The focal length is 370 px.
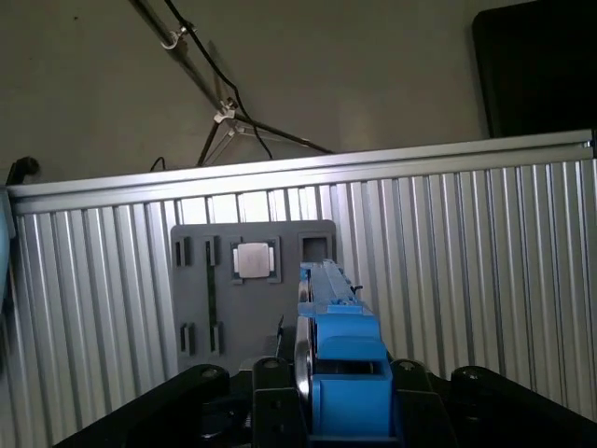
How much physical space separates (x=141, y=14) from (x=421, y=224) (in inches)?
17.72

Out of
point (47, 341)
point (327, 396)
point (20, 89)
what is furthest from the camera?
point (20, 89)

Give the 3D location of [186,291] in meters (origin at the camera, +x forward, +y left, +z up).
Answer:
(0.461, 0.140, -0.078)

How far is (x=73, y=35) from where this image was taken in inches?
49.53

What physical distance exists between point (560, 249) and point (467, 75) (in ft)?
3.293

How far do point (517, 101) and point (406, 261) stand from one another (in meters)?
1.005

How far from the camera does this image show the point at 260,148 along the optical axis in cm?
122.8

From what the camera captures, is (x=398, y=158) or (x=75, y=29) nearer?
(x=398, y=158)

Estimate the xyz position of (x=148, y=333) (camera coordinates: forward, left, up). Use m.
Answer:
(0.465, 0.189, -0.132)

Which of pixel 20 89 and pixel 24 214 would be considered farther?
pixel 20 89

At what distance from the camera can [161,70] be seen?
49.48 inches

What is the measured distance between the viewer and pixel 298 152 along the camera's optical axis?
124.4 cm

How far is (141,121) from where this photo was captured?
1253mm

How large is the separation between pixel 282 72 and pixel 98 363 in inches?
42.43

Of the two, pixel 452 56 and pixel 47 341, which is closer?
pixel 47 341

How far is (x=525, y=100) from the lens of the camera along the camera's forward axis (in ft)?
3.836

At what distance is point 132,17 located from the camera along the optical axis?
1258 mm

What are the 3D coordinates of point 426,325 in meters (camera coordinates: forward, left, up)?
(0.472, -0.165, -0.123)

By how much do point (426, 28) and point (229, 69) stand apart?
0.699 m

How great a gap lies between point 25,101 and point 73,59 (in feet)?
0.714

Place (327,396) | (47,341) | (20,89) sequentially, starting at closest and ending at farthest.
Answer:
(327,396) < (47,341) < (20,89)

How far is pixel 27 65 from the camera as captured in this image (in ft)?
4.122

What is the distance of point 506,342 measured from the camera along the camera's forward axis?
0.473 meters
